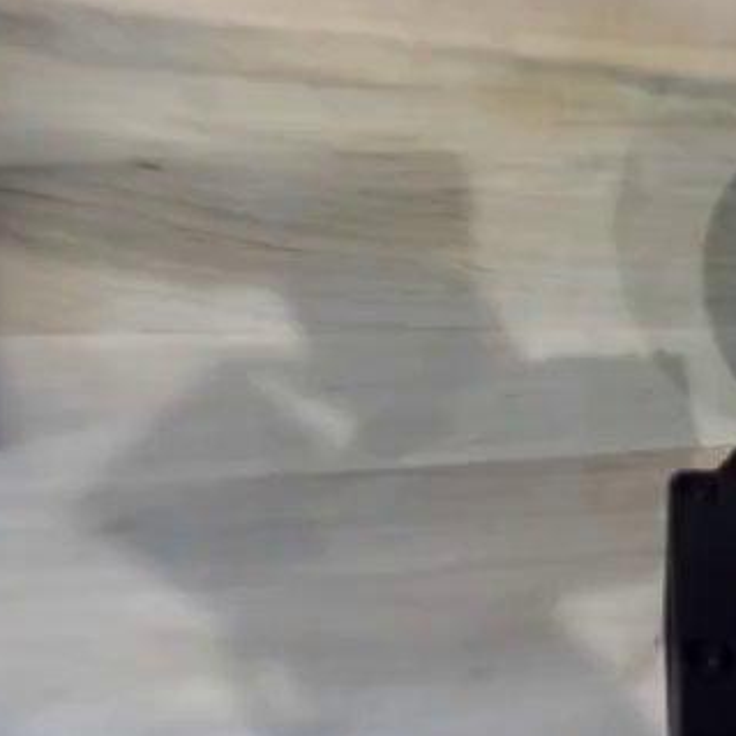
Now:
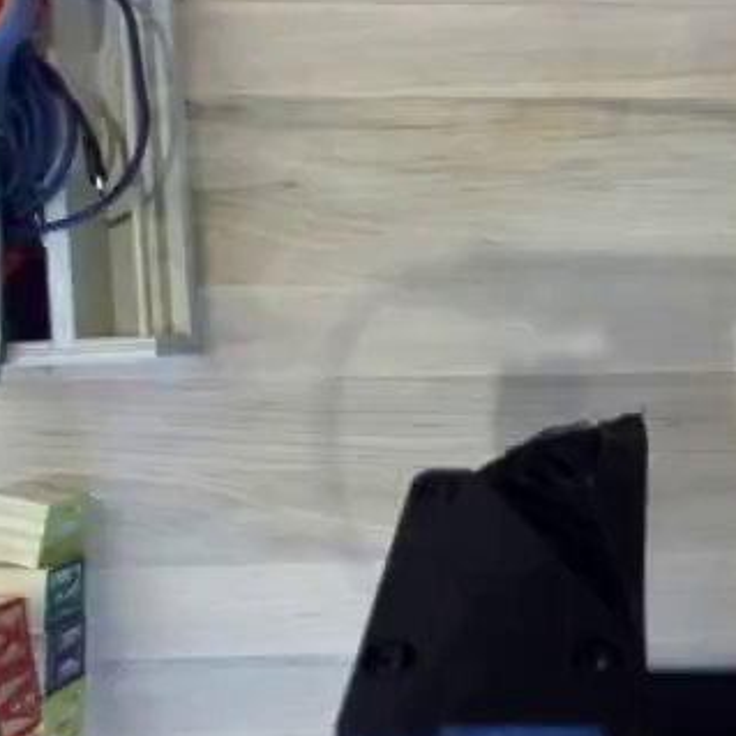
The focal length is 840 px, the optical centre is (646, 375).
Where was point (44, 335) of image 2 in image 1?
out of view
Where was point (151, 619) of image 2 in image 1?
out of view
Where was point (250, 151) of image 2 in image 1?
[64, 100]
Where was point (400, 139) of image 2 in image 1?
[341, 104]
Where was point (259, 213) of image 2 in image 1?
[92, 212]
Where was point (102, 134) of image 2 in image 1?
out of view
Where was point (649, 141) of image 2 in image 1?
[696, 136]
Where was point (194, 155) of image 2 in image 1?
out of view
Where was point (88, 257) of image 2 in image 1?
out of view
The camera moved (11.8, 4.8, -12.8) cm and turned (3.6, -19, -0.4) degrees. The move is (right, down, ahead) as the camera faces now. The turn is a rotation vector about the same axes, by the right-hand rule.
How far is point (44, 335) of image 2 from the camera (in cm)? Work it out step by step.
In image 1: out of view, so can't triangulate
Depth by eye ≈ 37.7 cm
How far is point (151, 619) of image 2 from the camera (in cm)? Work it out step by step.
In image 1: out of view, so can't triangulate
Depth by eye ≈ 41.3 cm
